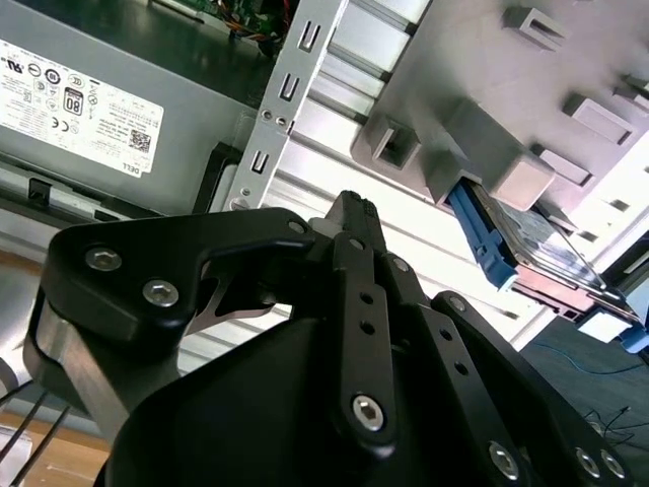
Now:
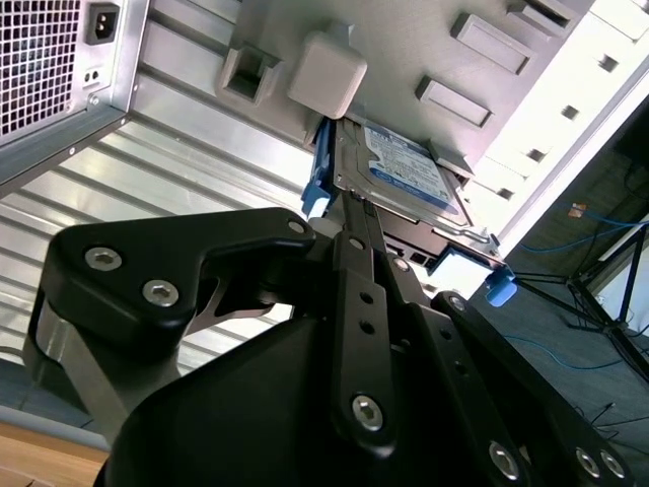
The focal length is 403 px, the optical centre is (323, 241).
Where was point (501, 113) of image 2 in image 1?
[599, 174]
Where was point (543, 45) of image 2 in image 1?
[641, 120]
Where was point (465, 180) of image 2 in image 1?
[570, 232]
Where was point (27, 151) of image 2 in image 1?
hidden
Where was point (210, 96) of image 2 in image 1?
[344, 157]
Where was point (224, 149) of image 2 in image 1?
hidden
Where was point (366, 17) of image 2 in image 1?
[493, 97]
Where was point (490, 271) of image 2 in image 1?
[630, 326]
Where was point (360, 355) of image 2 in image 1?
on the gripper
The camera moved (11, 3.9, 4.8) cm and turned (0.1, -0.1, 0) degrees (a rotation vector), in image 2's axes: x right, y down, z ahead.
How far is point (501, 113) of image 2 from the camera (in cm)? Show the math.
In image 1: (599, 174)
Lens distortion: small
With the camera's turn undone = (599, 174) rotated by (-0.1, 0.1, 0) degrees = (600, 175)
Disparity in x = 600 - 501 = 99 px
Pixels from centre = 600 - 323 = 277 px
Depth = (focal length * move right - pixels from centre * move ahead) / disparity = (403 * 11 - 277 * 4.8) / 99 = (4433 - 1329.6) / 99 = 3103.4 / 99 = 31.3 cm
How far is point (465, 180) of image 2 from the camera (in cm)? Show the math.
In image 1: (570, 232)
Lens distortion: small
With the camera's turn undone = (570, 232) rotated by (-0.1, 0.1, 0) degrees = (571, 233)
Disparity in x = 571 - 465 = 106 px
Pixels from centre = 571 - 323 = 248 px
Depth = (focal length * move right - pixels from centre * move ahead) / disparity = (403 * 11 - 248 * 4.8) / 106 = (4433 - 1190.4) / 106 = 3242.6 / 106 = 30.6 cm
